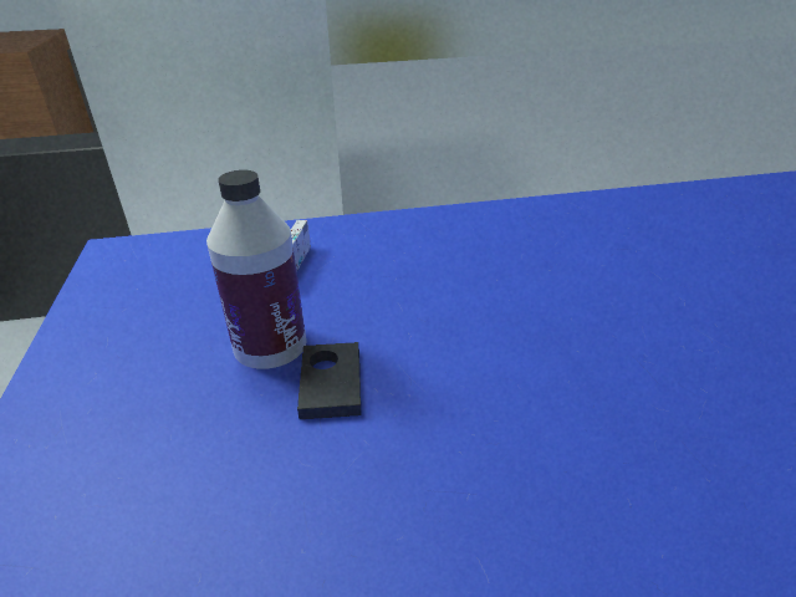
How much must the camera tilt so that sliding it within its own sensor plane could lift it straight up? 35 deg
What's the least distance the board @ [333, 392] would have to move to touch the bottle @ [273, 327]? 0.5 cm
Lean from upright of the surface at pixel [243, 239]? 32 deg
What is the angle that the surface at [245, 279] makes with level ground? 90 deg
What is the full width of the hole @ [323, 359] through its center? 2.5 cm
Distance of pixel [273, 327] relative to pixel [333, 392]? 7.7 cm
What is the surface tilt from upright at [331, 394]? 90 deg
